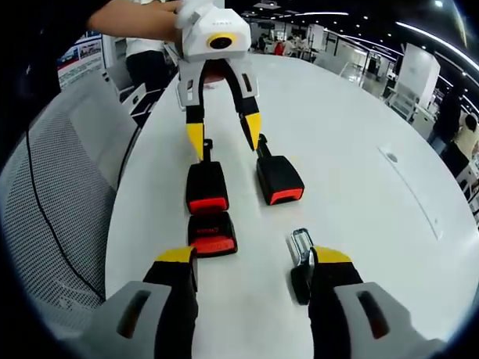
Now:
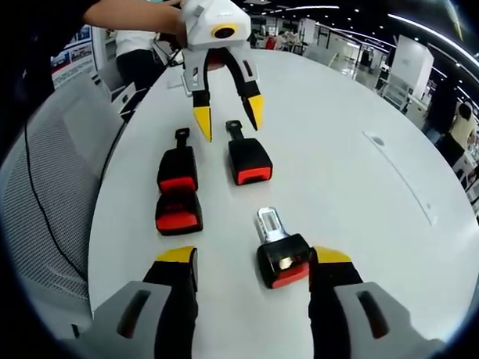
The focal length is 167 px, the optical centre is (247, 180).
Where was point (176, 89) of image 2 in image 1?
hidden
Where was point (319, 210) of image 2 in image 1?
[343, 229]
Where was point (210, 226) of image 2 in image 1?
[244, 247]
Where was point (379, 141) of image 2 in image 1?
[392, 158]
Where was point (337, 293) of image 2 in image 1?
on the gripper
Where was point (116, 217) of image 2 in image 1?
[135, 234]
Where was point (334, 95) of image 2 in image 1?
[349, 107]
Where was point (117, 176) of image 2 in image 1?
[133, 187]
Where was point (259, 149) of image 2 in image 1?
[289, 168]
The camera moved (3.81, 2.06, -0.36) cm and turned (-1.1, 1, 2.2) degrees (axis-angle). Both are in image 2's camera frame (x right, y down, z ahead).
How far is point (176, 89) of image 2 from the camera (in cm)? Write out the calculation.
Match in image 1: hidden, so can't triangulate
Depth ≈ 45.9 cm
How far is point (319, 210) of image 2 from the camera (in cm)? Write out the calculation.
Match in image 1: (343, 229)
Lens distortion: too large to triangulate
Depth ≈ 20.6 cm
